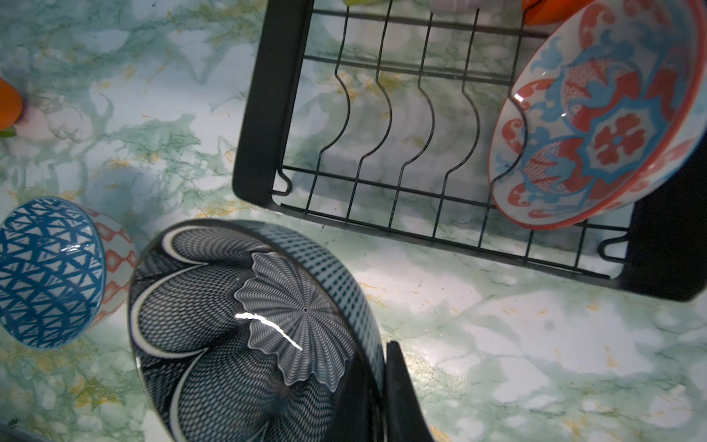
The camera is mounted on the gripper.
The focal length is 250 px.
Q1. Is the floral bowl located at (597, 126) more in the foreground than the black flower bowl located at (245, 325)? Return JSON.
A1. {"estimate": false}

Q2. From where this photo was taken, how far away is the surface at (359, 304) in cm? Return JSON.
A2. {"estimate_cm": 7.8}

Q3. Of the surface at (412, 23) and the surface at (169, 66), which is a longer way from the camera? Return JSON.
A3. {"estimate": "surface at (169, 66)"}

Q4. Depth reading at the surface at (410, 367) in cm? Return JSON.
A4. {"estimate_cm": 22.2}

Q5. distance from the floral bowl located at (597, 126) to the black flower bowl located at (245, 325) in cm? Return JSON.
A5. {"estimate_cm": 25.2}

